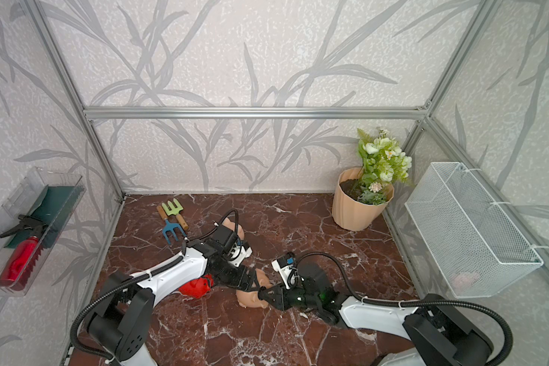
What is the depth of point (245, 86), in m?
0.92
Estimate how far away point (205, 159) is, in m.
1.14
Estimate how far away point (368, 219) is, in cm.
102.9
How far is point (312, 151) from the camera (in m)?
1.12
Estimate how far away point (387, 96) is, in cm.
94.6
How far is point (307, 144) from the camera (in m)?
1.09
